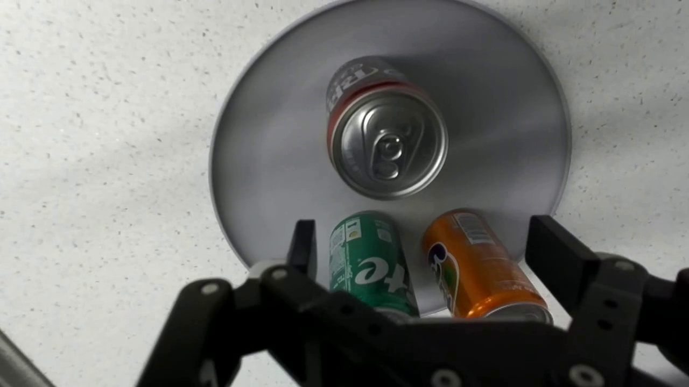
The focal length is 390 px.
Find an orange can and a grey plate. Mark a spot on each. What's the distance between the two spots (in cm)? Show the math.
Orange can: pixel (486, 286), depth ~ 24.3 cm
Grey plate: pixel (448, 42), depth ~ 25.9 cm
Difference across the image ~ 15.9 cm
Depth difference = 25.9 - 24.3 = 1.6 cm
Total distance = sqrt(difference across the image**2 + depth difference**2) = sqrt(15.9**2 + 1.6**2) = 16.0 cm
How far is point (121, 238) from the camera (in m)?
0.311
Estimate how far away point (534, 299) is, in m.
0.235
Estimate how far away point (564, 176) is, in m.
0.302
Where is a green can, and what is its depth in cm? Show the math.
Position in the image: (369, 273)
Edges: (330, 279), (405, 261)
Span in pixels = sqrt((405 - 330)**2 + (279 - 261)**2) = 77 px
Physical span ~ 5.3 cm
Depth = focal length * physical span / span in pixels = 390 * 5.3 / 77 = 26.8 cm
